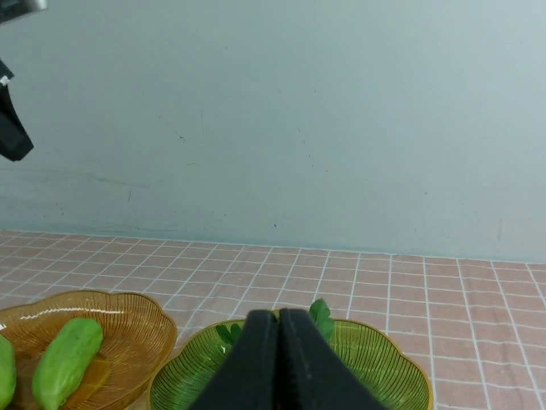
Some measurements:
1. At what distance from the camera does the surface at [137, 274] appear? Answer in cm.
approx. 78.6 cm
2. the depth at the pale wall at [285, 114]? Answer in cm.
approx. 77.5 cm
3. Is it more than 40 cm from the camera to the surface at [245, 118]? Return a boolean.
true
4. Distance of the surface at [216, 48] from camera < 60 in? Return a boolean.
true
